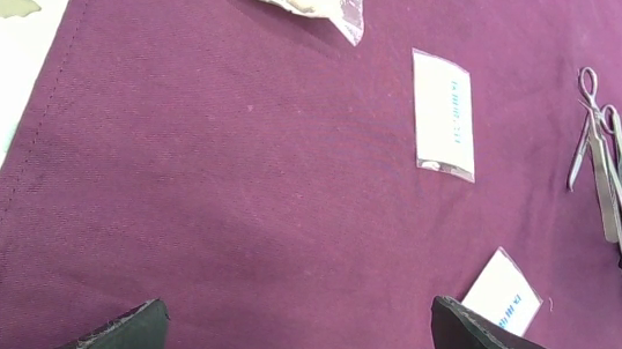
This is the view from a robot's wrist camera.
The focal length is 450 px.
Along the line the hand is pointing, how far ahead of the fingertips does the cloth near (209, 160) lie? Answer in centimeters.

Around 6.2 centimeters forward.

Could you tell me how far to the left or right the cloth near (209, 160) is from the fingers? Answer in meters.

Just about 0.038 meters left.

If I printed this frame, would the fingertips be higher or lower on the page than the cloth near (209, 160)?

In the frame, the fingertips appear lower than the cloth near (209, 160).

